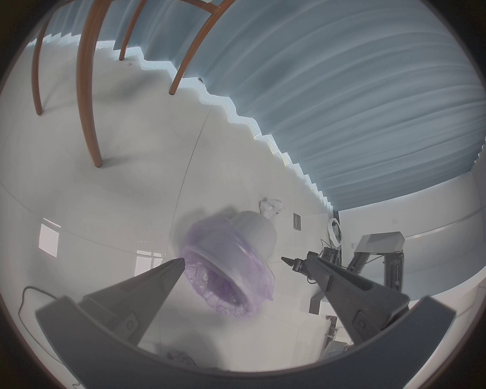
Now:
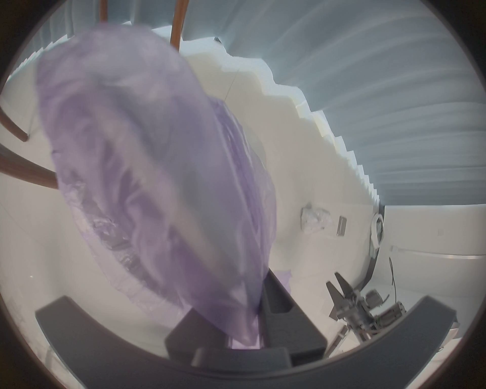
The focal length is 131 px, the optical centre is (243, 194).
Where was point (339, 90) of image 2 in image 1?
[281, 118]
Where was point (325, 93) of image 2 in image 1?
[271, 121]
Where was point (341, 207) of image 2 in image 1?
[294, 206]
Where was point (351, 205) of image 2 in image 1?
[303, 205]
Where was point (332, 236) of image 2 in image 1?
[290, 228]
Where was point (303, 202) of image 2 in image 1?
[260, 197]
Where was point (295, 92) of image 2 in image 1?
[250, 121]
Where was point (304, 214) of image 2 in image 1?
[262, 205]
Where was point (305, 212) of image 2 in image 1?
[263, 203]
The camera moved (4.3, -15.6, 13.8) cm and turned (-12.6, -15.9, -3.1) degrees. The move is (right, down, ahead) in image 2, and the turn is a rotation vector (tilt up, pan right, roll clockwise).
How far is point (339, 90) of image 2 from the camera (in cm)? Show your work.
In image 1: (281, 118)
Lens distortion: too large to triangulate
Estimated depth ~ 35.1 cm
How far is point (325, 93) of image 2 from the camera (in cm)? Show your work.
In image 1: (271, 121)
Lens distortion: too large to triangulate
Estimated depth ~ 40.6 cm
